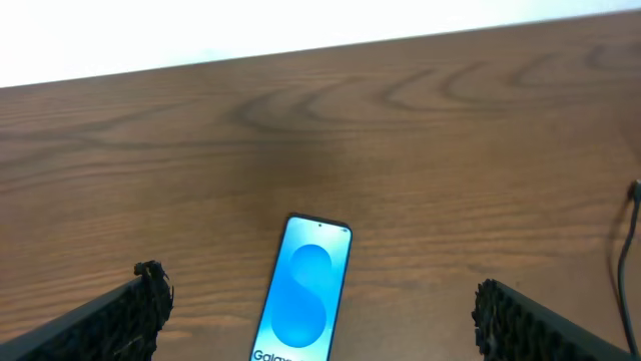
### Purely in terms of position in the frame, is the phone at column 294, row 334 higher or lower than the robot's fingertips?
lower

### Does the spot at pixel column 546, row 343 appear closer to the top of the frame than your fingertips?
no

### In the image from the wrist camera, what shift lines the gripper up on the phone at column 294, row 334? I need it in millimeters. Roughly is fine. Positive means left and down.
+27, +204

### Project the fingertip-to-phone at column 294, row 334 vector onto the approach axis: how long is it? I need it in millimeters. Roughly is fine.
150

